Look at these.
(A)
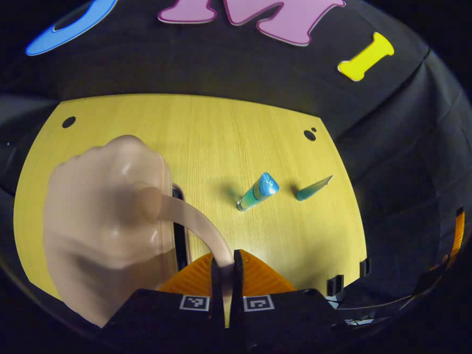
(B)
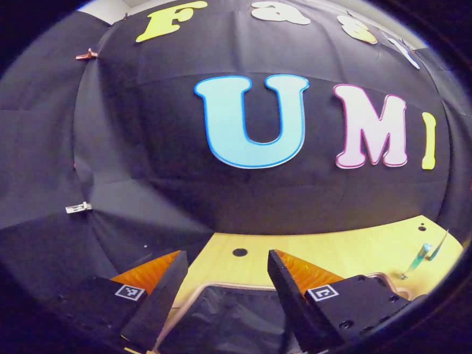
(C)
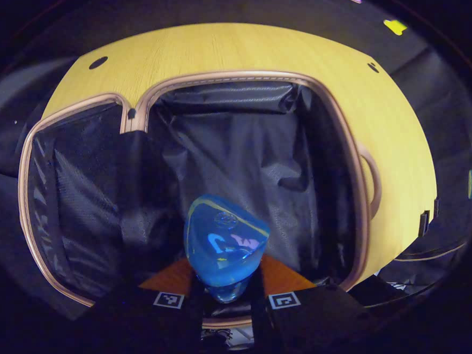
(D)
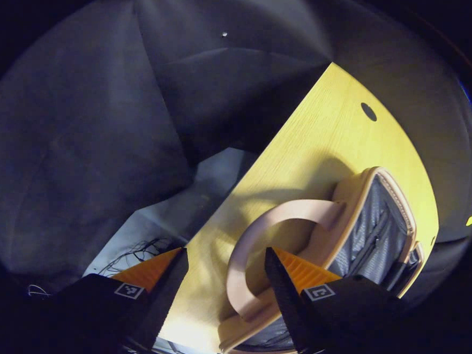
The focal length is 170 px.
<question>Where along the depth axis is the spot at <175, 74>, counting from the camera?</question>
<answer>32 cm</answer>
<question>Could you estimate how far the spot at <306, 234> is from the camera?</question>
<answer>19 cm</answer>
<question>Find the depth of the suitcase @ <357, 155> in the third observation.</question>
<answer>15 cm</answer>
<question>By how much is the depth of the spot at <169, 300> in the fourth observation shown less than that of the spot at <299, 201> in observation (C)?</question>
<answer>13 cm</answer>
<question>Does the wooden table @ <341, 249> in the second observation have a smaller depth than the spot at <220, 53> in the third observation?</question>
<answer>no</answer>
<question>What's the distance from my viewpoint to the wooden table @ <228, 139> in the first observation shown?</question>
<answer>46 cm</answer>
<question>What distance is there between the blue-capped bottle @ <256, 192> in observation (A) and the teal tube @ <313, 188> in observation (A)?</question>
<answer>18 cm</answer>
